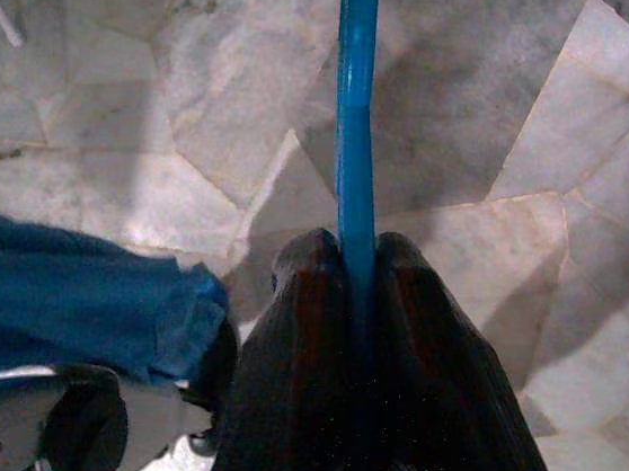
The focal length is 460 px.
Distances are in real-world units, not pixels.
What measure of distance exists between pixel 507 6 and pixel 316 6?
295mm

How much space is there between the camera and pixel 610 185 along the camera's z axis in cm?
63.8

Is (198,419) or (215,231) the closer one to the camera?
(198,419)

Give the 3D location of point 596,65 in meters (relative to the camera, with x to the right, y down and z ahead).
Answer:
(0.410, -0.246, 0.659)

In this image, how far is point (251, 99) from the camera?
736 mm

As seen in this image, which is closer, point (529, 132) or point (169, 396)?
point (169, 396)

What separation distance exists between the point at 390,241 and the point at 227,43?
2.515 ft

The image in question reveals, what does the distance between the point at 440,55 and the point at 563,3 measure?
192 mm

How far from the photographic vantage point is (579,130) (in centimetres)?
65.3

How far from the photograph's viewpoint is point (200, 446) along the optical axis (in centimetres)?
55.0

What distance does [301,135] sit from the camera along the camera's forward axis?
0.71 metres

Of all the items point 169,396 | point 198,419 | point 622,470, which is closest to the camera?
point 169,396

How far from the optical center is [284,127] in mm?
717

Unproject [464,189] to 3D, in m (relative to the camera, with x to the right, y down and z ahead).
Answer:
(0.221, -0.067, 0.665)

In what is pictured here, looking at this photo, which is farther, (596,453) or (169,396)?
(596,453)

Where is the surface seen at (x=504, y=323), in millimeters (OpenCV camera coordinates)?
(271, 126, 643)

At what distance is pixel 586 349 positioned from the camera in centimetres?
62.5

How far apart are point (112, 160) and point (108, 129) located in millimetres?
59

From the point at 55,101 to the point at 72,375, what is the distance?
677 millimetres

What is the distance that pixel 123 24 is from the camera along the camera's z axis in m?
0.82

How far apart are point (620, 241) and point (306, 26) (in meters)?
0.57

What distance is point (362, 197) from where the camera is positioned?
87 mm

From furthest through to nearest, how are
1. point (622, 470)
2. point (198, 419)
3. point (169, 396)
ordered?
point (622, 470)
point (198, 419)
point (169, 396)
